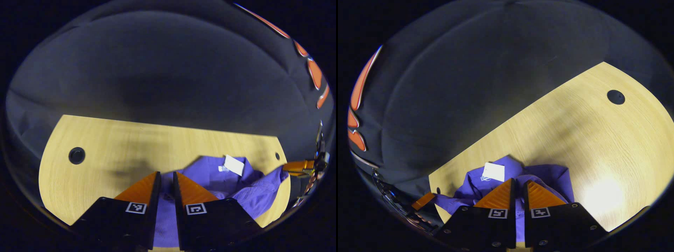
Any idea how far point (539, 95) is from the table located at (589, 139), in centimetres?
Answer: About 19.3 cm.
Estimate the distance from the camera to the tag located at (494, 171). (Unit: centimetres)
Answer: About 28.0 cm.
What's the depth to the table located at (589, 139), in centimetres?
Answer: About 19.9 cm.
Find the distance between point (429, 141) and the camera. (Unit: centimetres)
Answer: About 28.0 cm.
What depth does the camera see the garment located at (549, 175) at, in centimetres?
Answer: About 20.9 cm.
Please tell me the depth of point (533, 166) as seen from the camera. (Unit: centimetres)
Answer: About 24.1 cm.
